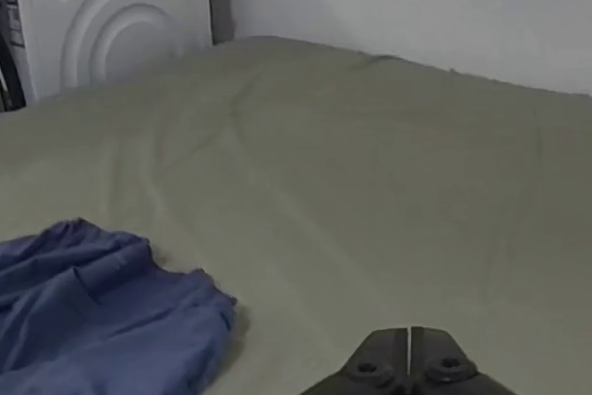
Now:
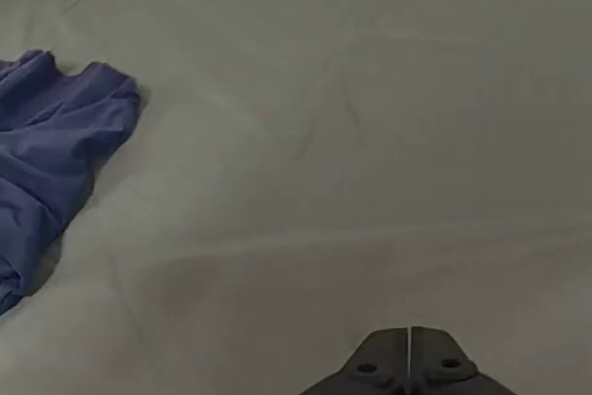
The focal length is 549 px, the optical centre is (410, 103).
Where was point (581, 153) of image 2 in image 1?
out of view
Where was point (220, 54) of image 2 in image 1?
[334, 293]
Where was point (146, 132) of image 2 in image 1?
[256, 379]
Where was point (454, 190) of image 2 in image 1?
out of view
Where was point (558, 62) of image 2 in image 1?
out of view
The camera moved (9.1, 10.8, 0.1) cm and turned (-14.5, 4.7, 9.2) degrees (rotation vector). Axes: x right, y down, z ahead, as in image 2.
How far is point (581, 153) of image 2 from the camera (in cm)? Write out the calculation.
Match in image 1: out of view, so can't triangulate
Depth by eye ≈ 35.7 cm
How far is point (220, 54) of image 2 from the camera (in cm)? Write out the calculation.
Match in image 1: (334, 293)
Lens distortion: too large to triangulate
Depth by eye ≈ 50.5 cm
